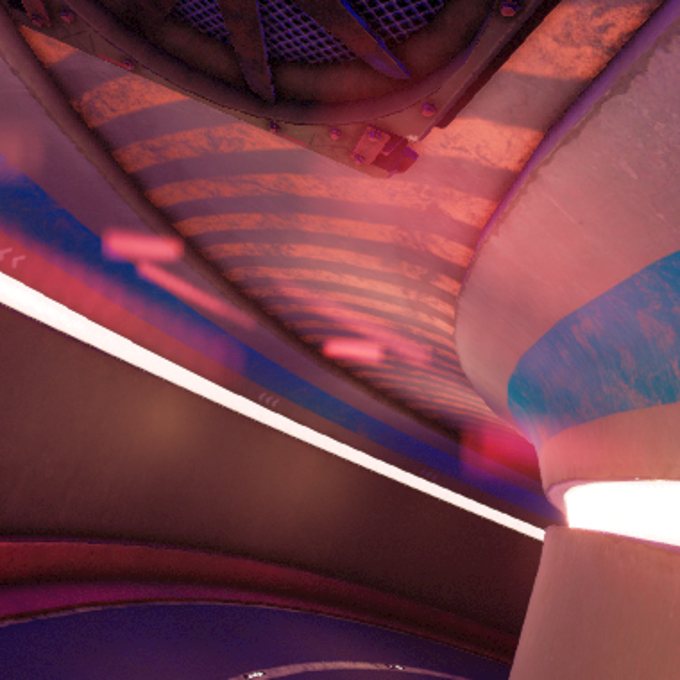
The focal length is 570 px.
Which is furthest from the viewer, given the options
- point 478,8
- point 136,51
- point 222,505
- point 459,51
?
point 222,505

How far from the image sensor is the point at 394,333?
2023cm

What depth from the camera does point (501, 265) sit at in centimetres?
920

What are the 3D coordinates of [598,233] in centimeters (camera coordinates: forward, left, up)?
(696, -290, 125)

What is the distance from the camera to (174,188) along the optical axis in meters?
13.4

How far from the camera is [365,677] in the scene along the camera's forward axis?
24.0m

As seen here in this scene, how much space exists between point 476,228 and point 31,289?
12.4m

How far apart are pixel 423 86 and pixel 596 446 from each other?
21.3 feet

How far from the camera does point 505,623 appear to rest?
4113 cm

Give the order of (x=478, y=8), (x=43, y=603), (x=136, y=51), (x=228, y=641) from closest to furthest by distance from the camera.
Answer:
(x=478, y=8), (x=136, y=51), (x=43, y=603), (x=228, y=641)

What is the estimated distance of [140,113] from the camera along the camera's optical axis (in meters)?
10.4

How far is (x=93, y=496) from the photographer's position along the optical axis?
20.4 metres

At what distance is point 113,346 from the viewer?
19684 millimetres

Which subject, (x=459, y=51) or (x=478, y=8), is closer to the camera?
(x=478, y=8)

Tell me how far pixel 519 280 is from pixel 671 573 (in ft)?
13.7

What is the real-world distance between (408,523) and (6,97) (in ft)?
112

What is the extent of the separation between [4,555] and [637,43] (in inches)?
759

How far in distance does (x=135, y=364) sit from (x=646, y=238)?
18490mm

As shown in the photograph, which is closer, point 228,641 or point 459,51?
point 459,51

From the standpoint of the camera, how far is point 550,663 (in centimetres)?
1031

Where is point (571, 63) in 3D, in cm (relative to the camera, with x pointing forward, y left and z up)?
(594, -227, 279)

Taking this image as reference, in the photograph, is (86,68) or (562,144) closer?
(562,144)

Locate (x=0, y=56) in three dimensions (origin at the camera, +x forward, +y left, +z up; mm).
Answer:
(8103, 5325, 4466)
